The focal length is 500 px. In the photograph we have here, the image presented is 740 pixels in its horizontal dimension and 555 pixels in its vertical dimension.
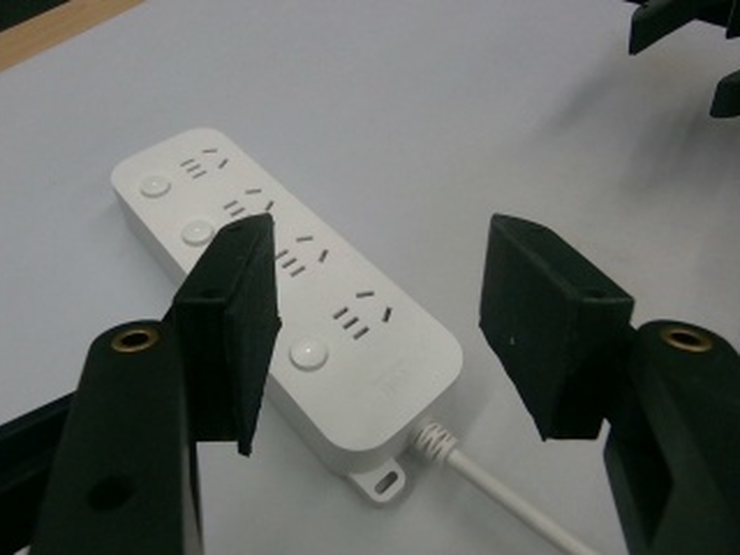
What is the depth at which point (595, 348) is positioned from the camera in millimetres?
83

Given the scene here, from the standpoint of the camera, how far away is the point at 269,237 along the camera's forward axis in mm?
108

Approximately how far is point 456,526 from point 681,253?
196 millimetres

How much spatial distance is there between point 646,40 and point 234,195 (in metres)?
0.249

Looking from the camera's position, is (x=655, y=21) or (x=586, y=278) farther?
(x=655, y=21)

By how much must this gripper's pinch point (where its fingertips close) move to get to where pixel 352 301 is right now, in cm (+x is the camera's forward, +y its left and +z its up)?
(10.8, 0.7, -1.5)

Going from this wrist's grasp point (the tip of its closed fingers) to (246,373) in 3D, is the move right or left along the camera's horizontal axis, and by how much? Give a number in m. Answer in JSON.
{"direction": "left", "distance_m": 0.020}

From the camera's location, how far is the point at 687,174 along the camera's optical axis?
0.322 meters

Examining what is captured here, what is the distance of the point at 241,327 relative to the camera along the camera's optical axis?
8.1cm

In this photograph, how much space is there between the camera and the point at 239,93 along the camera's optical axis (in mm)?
359

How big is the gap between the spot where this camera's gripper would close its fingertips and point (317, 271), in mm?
119

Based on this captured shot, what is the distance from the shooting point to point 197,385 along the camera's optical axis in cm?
8.0

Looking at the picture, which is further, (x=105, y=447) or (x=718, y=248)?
(x=718, y=248)

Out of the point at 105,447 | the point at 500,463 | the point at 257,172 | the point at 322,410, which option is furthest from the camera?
the point at 257,172

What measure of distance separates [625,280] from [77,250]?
0.294 meters

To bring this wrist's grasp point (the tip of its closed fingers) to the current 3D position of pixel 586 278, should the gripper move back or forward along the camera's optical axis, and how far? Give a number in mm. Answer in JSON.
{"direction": "back", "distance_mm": 21}

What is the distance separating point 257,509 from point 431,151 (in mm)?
233

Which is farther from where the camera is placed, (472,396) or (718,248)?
(718,248)

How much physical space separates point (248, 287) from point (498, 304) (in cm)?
5.5

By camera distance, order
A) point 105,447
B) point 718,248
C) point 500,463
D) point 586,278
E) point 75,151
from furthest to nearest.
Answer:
point 75,151, point 718,248, point 500,463, point 586,278, point 105,447

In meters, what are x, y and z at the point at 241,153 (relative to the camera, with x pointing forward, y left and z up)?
(0.271, 0.070, 0.068)

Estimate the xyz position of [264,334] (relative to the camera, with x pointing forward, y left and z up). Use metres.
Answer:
(0.099, 0.021, -0.011)

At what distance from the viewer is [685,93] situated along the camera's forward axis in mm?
375

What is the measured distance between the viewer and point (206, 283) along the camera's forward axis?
81mm

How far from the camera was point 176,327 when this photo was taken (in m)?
0.077

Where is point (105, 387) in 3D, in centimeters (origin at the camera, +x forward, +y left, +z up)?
(6.4, 3.5, -1.5)

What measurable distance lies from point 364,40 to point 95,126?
217 millimetres
